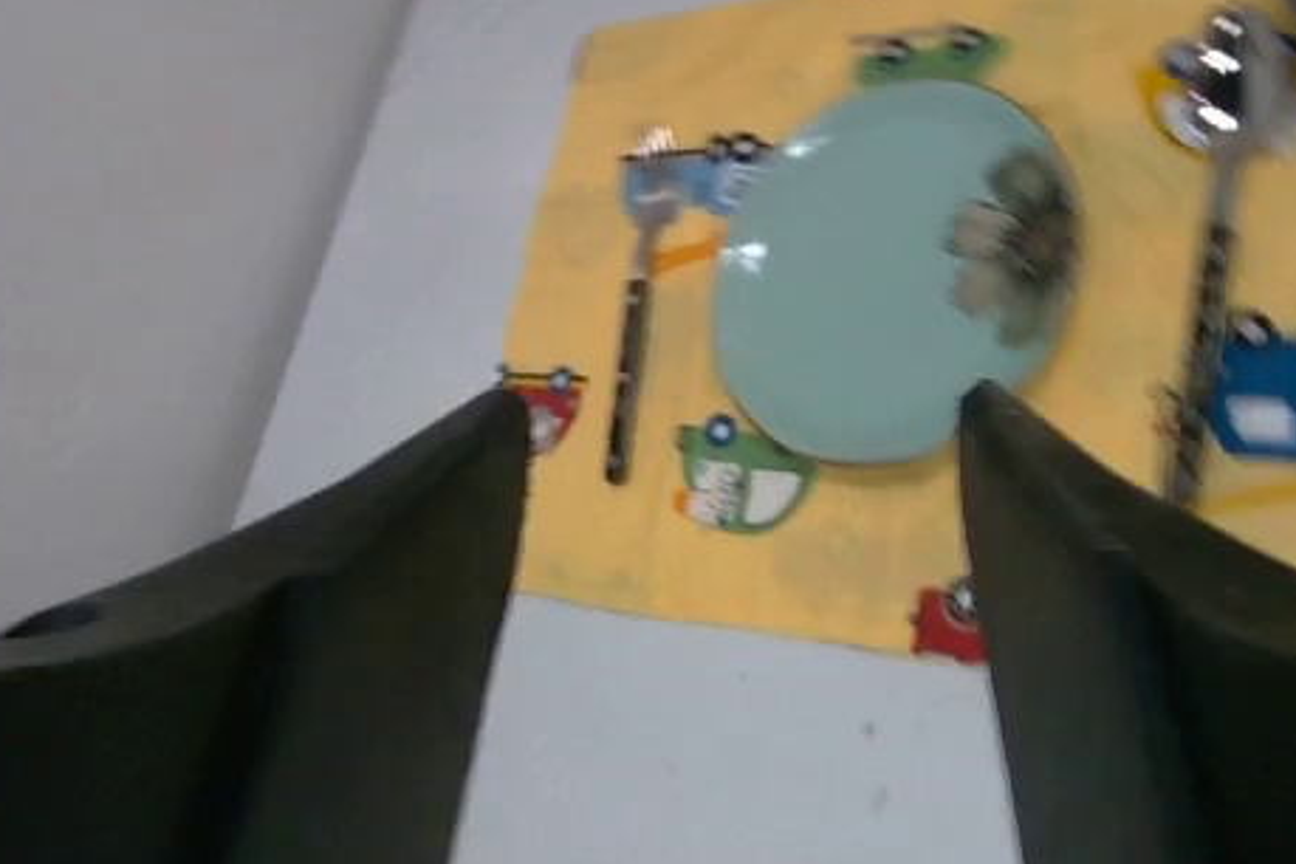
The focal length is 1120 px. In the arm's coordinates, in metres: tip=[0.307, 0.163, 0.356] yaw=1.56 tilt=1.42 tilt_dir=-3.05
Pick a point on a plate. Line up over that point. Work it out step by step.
Plate: pixel (896, 266)
Where the gripper would land: (1287, 708)
Gap right in the image ≈ -0.132 m
Gap up in the image ≈ 0.212 m
Image right, in the arm's axes = (cos(yaw), sin(yaw)) = (cos(1.56), sin(1.56)) = (0.011, 1.000)
Image up, in the arm's axes = (-sin(yaw), cos(yaw)) = (-1.000, 0.011)
Move = gap right · image right + gap up · image up = -0.132 · (0.011, 1.000) + 0.212 · (-1.000, 0.011) = (-0.213, -0.130) m
Goal = tip + move = (0.307, 0.163) + (-0.213, -0.130) = (0.094, 0.033) m
Length of the move = √((-0.213)² + (-0.130)²) = 0.250 m
Lined up to begin with (within 0.02 m)? 0.250 ≥ 0.02, so no
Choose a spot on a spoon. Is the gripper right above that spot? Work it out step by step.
Spoon: pixel (1235, 88)
Where the gripper would land: (1287, 708)
Gap right in the image ≈ 0.036 m, after correcting for the viewing angle (in raw pixels, the point is left of the landing spot)
Gap up in the image ≈ 0.239 m
Image right, in the arm's axes = (cos(yaw), sin(yaw)) = (cos(1.56), sin(1.56)) = (0.011, 1.000)
Image up, in the arm's axes = (-sin(yaw), cos(yaw)) = (-1.000, 0.011)
Move = gap right · image right + gap up · image up = 0.036 · (0.011, 1.000) + 0.239 · (-1.000, 0.011) = (-0.239, 0.039) m
Goal = tip + move = (0.307, 0.163) + (-0.239, 0.039) = (0.068, 0.202) m
Length of the move = √((-0.239)² + 0.039²) = 0.242 m
Lined up (within 0.02 m)? 0.242 ≥ 0.02, so no
